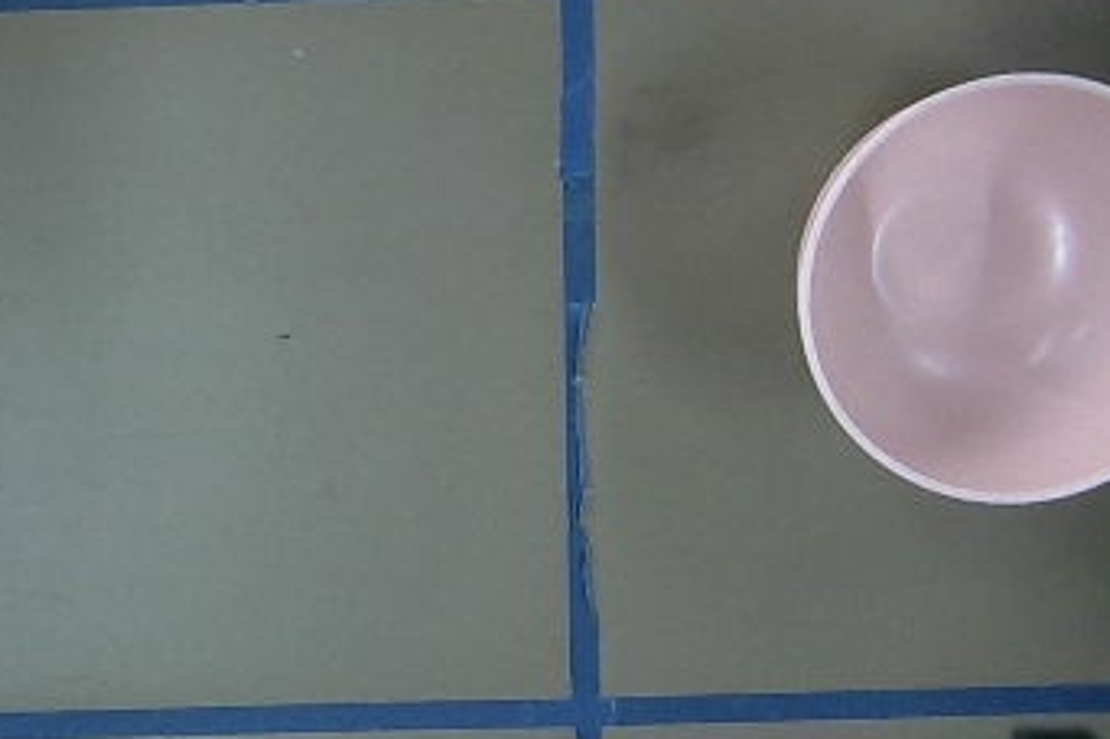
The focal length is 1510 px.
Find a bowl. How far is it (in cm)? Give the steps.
Location: (1017, 265)
Opposite edges: (1018, 73), (1018, 502)
Apparent size = 502 - 73 = 429 px
Physical size: about 11.7 cm
Depth = focal length * physical size / apparent size = 1510 * 11.7 / 429 = 41.2 cm
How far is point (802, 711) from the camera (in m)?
0.481
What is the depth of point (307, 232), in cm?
45.8
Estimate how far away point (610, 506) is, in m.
0.471
